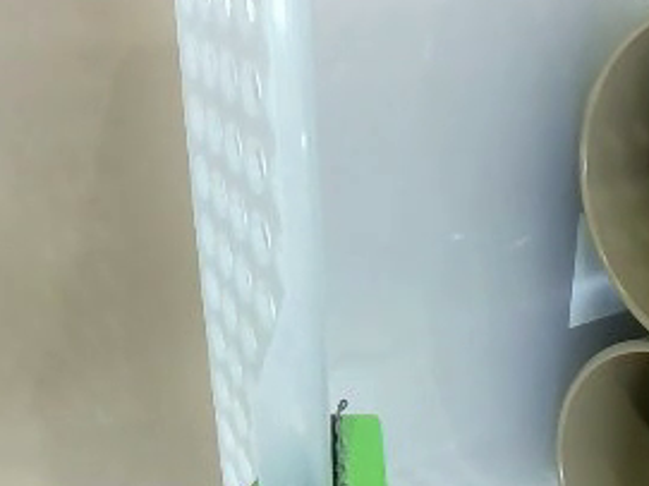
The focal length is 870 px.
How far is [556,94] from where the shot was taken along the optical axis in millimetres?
224

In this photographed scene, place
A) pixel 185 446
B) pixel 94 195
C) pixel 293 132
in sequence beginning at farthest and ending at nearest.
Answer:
pixel 185 446 → pixel 94 195 → pixel 293 132

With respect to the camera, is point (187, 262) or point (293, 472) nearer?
point (293, 472)

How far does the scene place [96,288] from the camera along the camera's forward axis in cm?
20.1

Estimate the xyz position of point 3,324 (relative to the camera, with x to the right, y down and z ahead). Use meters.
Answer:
(-0.075, 0.019, 0.194)

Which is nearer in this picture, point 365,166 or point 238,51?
point 238,51

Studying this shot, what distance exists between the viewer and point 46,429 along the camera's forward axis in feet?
0.679

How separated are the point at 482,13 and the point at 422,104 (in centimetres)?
2.8

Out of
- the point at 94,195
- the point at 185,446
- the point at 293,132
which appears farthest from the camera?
the point at 185,446

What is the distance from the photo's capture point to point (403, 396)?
0.785ft

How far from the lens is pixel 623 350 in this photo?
0.221 meters

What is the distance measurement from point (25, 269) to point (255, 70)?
102 millimetres

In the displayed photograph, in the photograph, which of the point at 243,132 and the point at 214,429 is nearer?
the point at 243,132

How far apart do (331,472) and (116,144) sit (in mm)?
97

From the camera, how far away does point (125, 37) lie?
0.606 feet

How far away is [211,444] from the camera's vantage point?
0.226 metres

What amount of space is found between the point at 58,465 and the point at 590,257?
159 mm

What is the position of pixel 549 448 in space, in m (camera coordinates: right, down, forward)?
(0.072, 0.065, 0.264)

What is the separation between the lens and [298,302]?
0.119 meters

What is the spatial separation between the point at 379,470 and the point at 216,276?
56mm

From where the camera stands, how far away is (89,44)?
0.597 feet

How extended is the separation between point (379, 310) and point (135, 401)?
0.220 ft

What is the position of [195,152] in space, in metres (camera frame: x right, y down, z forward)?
(-0.027, -0.019, 0.178)
